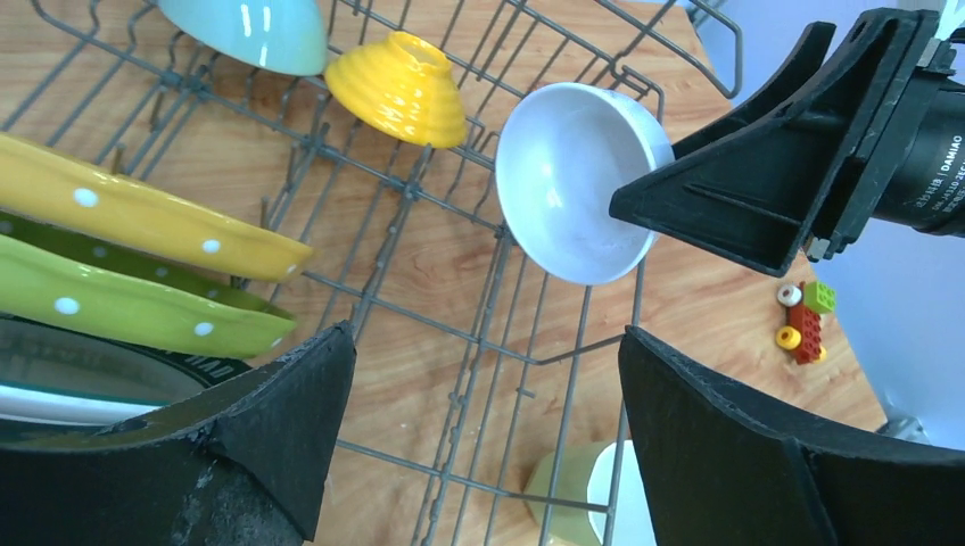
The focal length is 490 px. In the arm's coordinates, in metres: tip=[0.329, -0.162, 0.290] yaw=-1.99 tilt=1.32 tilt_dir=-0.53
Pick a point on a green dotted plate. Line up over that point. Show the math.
Green dotted plate: pixel (82, 284)
Spot straight below the gripper: (348, 428)
Error right in the picture ≈ -0.126 m
Error up in the picture ≈ 0.022 m
Picture right, in the arm's axes = (cos(yaw), sin(yaw)) = (cos(-1.99), sin(-1.99)) = (-0.407, -0.913)
Picture up, in the arm's axes = (-sin(yaw), cos(yaw)) = (0.913, -0.407)
Move = error right × picture right + error up × picture up = -0.126 × (-0.407, -0.913) + 0.022 × (0.913, -0.407) = (0.071, 0.106) m
Goal = tip + move = (0.329, -0.162) + (0.071, 0.106) = (0.400, -0.056) m
Distance to move = √(0.071² + 0.106²) = 0.128 m
Lined up before moving (within 0.02 m)? 0.128 ≥ 0.02, so no
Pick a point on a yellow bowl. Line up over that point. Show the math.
Yellow bowl: pixel (390, 82)
Spot straight below the gripper: (348, 428)
Error right in the picture ≈ -0.016 m, after correcting for the viewing angle (in raw pixels, the point is right of the landing spot)
Error up in the picture ≈ 0.239 m
Picture right, in the arm's axes = (cos(yaw), sin(yaw)) = (cos(-1.99), sin(-1.99)) = (-0.407, -0.913)
Picture up, in the arm's axes = (-sin(yaw), cos(yaw)) = (0.913, -0.407)
Move = error right × picture right + error up × picture up = -0.016 × (-0.407, -0.913) + 0.239 × (0.913, -0.407) = (0.225, -0.083) m
Goal = tip + move = (0.329, -0.162) + (0.225, -0.083) = (0.554, -0.245) m
Distance to move = √(0.225² + (-0.083)²) = 0.240 m
Lined up before moving (within 0.02 m)? 0.240 ≥ 0.02, so no
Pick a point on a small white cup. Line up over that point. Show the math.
Small white cup: pixel (584, 141)
Spot straight below the gripper: (348, 428)
Error right in the picture ≈ 0.090 m
Error up in the picture ≈ 0.152 m
Picture right, in the arm's axes = (cos(yaw), sin(yaw)) = (cos(-1.99), sin(-1.99)) = (-0.407, -0.913)
Picture up, in the arm's axes = (-sin(yaw), cos(yaw)) = (0.913, -0.407)
Move = error right × picture right + error up × picture up = 0.090 × (-0.407, -0.913) + 0.152 × (0.913, -0.407) = (0.102, -0.144) m
Goal = tip + move = (0.329, -0.162) + (0.102, -0.144) = (0.431, -0.306) m
Distance to move = √(0.102² + (-0.144)²) = 0.176 m
Lined up before moving (within 0.02 m)? 0.176 ≥ 0.02, so no
